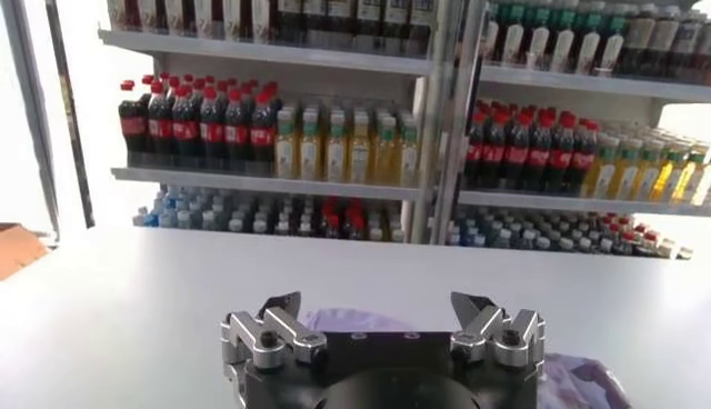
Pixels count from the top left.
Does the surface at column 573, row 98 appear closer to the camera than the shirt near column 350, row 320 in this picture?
no

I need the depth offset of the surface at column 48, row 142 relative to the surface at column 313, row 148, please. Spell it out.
sixty-one centimetres

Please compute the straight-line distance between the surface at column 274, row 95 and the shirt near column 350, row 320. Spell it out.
ninety-two centimetres

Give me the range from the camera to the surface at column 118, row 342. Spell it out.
thirty-four centimetres

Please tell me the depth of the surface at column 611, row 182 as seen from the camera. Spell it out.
one hundred fourteen centimetres

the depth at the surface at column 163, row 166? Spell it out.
one hundred five centimetres

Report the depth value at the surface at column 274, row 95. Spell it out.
one hundred thirteen centimetres

